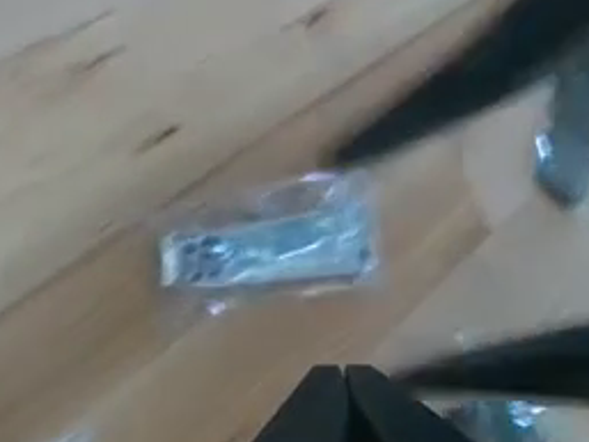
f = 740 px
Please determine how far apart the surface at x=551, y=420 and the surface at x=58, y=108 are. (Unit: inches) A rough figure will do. ~9 in.
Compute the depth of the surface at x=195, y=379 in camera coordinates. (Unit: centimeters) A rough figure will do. ~21 cm.
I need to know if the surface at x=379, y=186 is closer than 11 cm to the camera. No.
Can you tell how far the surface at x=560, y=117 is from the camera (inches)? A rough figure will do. ~13 in.
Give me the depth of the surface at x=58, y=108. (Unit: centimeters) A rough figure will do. ~20 cm.
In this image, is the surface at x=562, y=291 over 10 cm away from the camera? Yes.
